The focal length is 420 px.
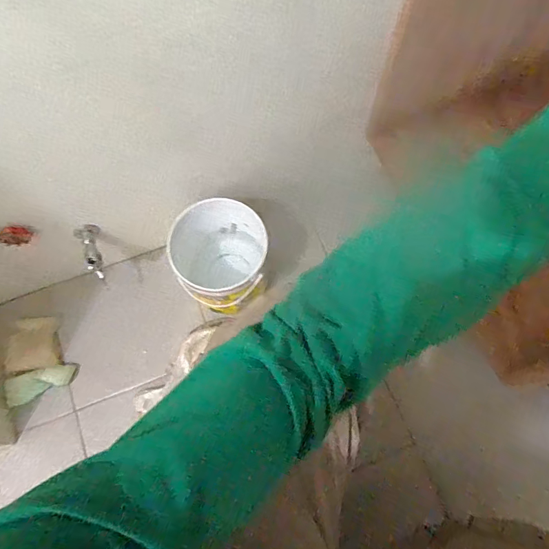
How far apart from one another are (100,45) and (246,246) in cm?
41.8

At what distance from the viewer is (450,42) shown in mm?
671

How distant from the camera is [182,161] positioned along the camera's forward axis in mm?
864

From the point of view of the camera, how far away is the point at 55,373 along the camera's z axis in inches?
32.31

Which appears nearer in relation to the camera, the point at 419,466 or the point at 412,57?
the point at 412,57

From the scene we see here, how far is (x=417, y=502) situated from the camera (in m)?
0.776

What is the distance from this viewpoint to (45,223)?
2.733 feet

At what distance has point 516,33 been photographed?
2.088 ft

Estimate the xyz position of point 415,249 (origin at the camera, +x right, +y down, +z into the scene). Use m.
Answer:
(0.090, -0.016, 0.267)

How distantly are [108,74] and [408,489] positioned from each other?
0.904m

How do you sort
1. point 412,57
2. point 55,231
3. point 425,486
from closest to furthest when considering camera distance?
point 412,57, point 425,486, point 55,231

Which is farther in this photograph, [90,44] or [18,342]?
[18,342]

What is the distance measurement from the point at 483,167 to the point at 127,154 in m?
0.708

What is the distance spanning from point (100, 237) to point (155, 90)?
29.9cm

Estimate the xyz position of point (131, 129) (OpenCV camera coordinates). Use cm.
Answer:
(-26.3, -26.8, 76.6)

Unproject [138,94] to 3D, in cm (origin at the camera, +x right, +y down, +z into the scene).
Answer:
(-23.8, -31.5, 72.9)

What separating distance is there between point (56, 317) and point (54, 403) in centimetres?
17.8

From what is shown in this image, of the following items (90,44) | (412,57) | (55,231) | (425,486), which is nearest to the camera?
(90,44)

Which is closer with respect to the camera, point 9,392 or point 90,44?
point 90,44

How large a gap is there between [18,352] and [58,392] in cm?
12.5

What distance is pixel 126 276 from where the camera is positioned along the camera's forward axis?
88.4 centimetres

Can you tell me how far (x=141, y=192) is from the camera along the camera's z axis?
0.857 meters

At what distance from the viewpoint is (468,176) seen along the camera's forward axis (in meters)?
0.247
